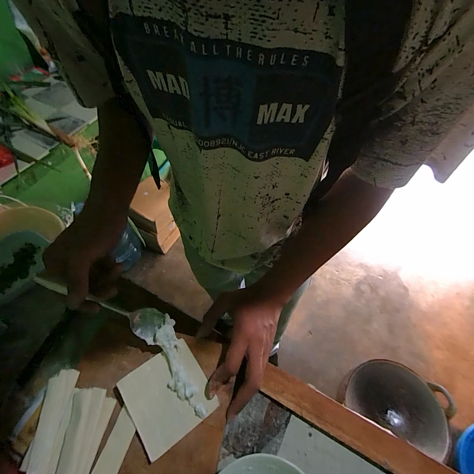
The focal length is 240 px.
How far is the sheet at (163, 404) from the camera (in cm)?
31.3
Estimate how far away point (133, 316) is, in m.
0.293
